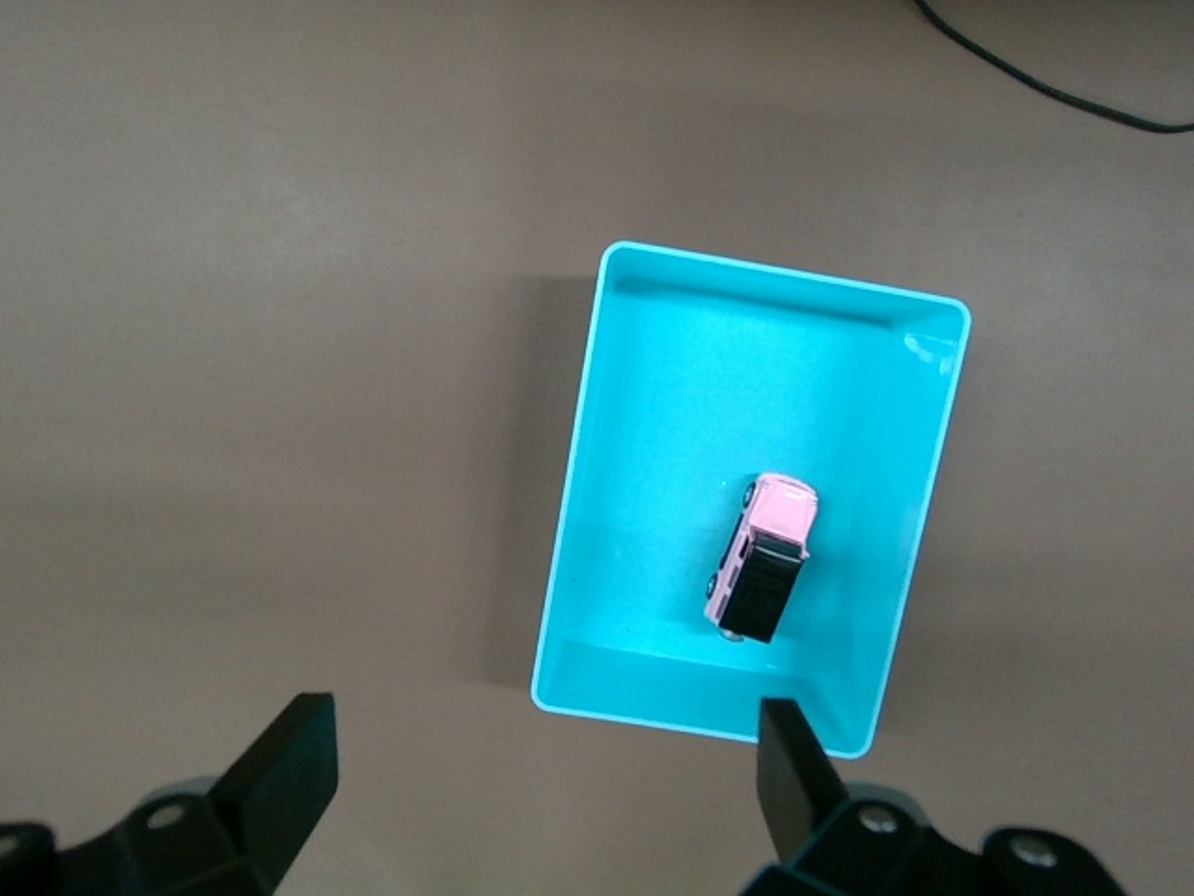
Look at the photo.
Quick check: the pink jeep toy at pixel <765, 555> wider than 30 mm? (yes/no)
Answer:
Yes.
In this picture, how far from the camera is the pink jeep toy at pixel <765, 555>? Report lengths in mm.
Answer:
Approx. 529 mm.
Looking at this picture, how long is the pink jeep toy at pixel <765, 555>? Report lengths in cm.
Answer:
Approx. 13.0 cm.
